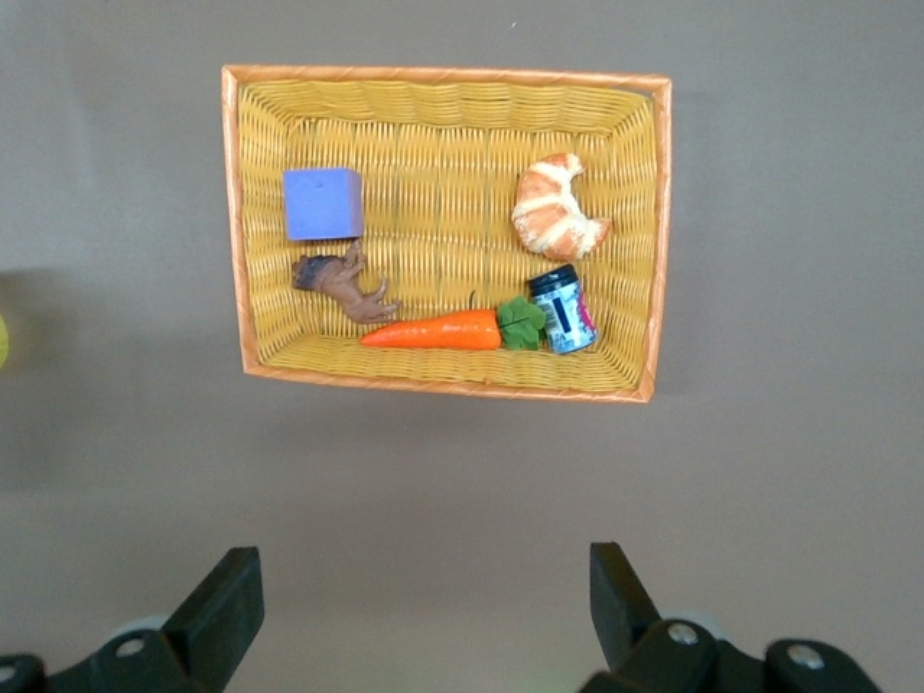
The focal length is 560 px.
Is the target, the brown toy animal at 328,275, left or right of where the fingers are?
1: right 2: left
2
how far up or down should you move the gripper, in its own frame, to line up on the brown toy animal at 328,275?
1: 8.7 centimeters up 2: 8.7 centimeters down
1
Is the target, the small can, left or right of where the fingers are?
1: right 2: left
1
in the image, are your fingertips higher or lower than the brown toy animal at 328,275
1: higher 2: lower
2
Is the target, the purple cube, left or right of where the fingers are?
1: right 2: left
2
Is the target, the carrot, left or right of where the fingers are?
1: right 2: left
1
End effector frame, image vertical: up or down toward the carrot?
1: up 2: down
1
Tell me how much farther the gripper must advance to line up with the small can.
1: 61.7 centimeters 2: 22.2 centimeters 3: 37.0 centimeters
3
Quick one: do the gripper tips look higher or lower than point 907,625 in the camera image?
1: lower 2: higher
2
